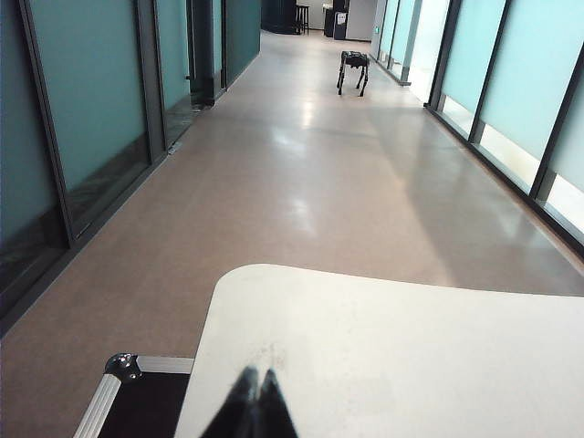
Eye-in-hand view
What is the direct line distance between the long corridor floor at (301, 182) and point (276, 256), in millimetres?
771 millimetres
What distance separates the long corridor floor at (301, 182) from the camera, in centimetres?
234.3 centimetres
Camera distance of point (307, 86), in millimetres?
4608 millimetres
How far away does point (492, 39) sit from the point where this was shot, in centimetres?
285.7 centimetres
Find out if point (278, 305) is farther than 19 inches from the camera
No
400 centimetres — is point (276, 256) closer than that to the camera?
Yes
